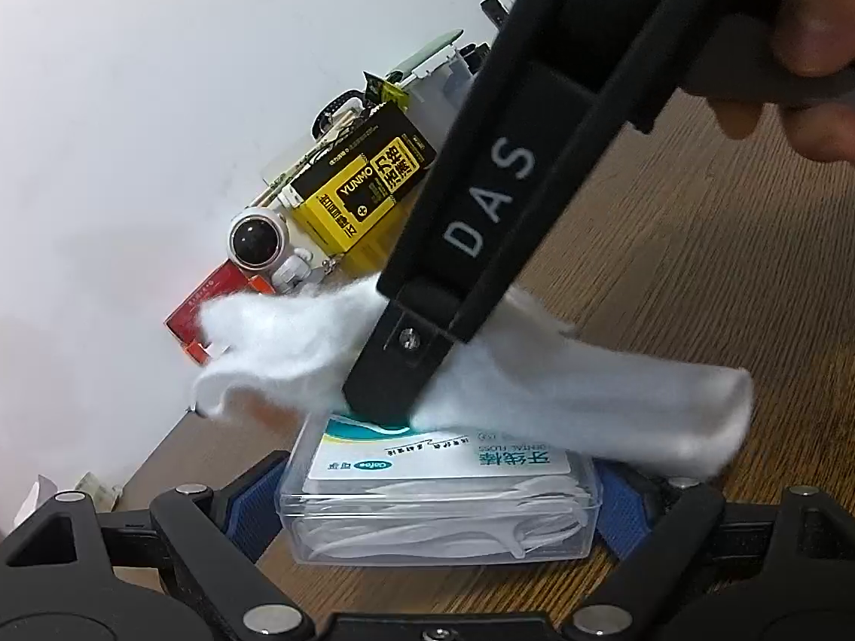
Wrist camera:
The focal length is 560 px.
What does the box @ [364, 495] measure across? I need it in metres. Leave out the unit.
0.032
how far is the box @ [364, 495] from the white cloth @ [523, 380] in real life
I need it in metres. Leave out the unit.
0.044
